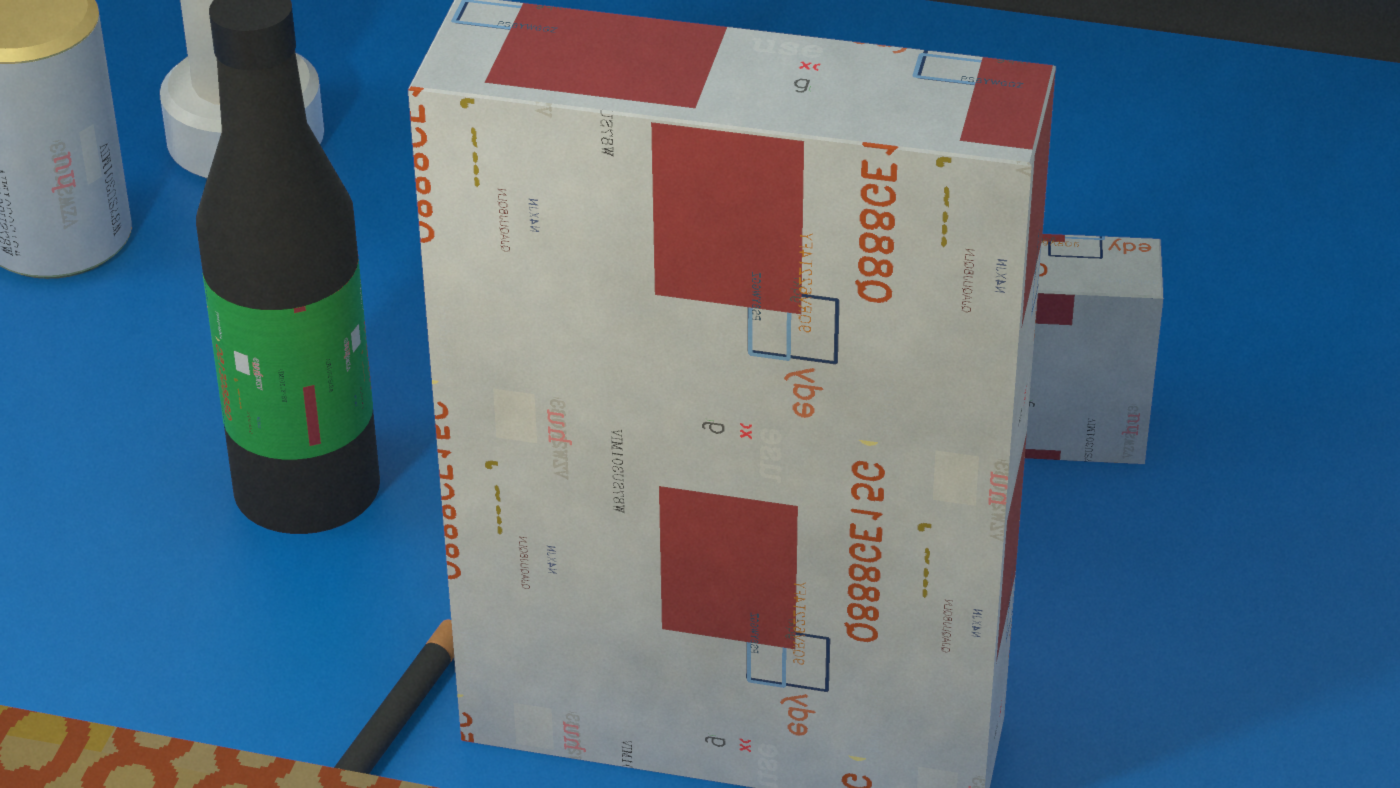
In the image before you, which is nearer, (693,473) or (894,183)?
(894,183)

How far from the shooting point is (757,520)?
1060mm

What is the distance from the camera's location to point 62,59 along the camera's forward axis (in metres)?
1.313

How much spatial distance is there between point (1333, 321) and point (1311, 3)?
0.789ft

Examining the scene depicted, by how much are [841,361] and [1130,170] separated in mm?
469

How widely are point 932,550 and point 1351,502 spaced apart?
283mm

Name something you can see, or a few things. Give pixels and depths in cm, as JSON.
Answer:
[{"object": "bottle", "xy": [283, 290], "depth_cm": 117.4}]

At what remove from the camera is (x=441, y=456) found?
107.4 cm

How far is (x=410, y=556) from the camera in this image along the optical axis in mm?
1243

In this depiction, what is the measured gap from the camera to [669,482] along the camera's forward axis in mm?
1058

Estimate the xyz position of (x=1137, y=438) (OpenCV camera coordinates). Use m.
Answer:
(0.179, 0.018, 1.273)

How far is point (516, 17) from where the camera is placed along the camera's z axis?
3.298ft

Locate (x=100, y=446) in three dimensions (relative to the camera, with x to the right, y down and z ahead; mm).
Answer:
(-249, 22, 1296)

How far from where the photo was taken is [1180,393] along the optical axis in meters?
1.317

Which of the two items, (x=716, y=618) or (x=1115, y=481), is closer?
(x=716, y=618)

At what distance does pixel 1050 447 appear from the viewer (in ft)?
4.200

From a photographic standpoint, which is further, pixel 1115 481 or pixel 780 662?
pixel 1115 481

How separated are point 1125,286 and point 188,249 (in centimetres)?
43.3
